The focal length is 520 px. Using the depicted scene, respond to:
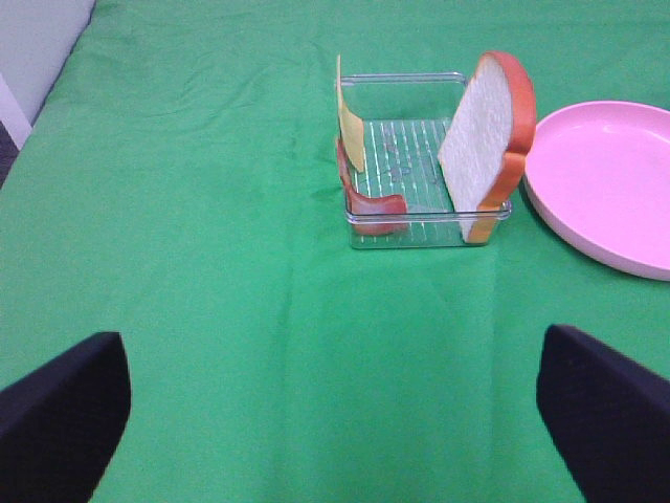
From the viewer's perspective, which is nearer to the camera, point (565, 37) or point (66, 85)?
point (66, 85)

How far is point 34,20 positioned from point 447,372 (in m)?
0.55

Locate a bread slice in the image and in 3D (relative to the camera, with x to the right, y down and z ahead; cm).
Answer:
(487, 141), at (12.1, -6.8, 40.5)

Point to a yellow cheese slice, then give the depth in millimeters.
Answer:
[351,126], 510 millimeters

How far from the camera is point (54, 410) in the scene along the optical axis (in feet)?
0.30

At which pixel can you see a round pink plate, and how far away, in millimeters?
(607,178), 496 millimeters

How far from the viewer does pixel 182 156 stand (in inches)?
20.45

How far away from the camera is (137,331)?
396mm

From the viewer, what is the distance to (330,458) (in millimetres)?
340

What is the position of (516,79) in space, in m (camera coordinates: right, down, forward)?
(0.132, -0.107, 0.373)

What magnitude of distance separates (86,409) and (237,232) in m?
0.36

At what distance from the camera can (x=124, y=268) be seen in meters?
0.43

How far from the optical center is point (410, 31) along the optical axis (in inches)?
26.45

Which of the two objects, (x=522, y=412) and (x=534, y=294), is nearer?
(x=522, y=412)

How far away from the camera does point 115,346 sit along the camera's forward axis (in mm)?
113

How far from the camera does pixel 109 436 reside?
4.34 inches

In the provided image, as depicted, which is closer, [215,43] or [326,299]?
[326,299]

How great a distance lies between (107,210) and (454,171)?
31.8 centimetres

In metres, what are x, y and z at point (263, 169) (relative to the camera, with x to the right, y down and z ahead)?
(-0.069, -0.058, 0.508)

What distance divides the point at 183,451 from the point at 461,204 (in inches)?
11.45
